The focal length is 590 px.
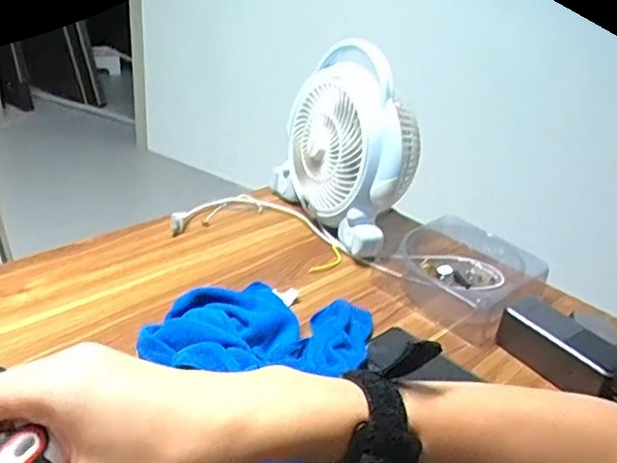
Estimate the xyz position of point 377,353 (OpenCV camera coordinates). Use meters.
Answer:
(0.081, 0.143, 0.693)

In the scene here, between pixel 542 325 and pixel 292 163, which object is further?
pixel 292 163

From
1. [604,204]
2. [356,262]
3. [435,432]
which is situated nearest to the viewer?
[435,432]

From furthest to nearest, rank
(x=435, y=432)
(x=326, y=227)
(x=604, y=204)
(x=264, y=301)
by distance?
1. (x=326, y=227)
2. (x=264, y=301)
3. (x=604, y=204)
4. (x=435, y=432)

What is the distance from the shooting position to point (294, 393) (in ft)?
0.96

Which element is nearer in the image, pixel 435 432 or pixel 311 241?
pixel 435 432

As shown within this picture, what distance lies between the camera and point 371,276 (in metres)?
0.79

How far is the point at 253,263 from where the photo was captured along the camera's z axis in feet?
2.60

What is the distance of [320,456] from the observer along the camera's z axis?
0.28 meters

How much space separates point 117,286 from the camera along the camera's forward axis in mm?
716

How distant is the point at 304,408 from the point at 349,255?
54.3 centimetres

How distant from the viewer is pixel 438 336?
0.70 m

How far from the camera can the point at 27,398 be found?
250 millimetres

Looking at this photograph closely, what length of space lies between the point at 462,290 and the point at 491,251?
0.10m

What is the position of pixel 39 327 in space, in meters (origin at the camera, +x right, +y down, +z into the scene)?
(-0.286, 0.102, 0.626)

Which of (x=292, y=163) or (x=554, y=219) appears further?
(x=292, y=163)

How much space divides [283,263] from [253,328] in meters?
0.19

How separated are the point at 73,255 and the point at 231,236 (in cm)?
21.4

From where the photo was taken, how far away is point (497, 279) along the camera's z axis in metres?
0.80

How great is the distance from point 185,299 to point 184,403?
376 mm

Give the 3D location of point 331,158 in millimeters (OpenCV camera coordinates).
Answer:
(33, -104, 843)

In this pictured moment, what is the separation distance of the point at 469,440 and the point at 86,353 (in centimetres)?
19.2

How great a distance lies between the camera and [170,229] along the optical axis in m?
0.84
